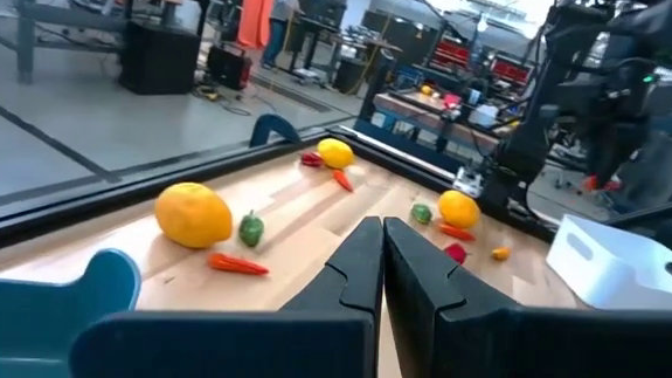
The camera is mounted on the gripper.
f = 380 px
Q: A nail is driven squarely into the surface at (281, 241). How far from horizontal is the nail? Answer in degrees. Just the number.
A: 90
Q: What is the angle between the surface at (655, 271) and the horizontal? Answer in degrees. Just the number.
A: 49
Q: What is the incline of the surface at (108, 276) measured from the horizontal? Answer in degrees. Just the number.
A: 73
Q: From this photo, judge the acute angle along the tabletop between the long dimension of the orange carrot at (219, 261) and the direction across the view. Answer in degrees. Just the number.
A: 4
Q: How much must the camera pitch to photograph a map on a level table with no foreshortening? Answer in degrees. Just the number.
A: 66
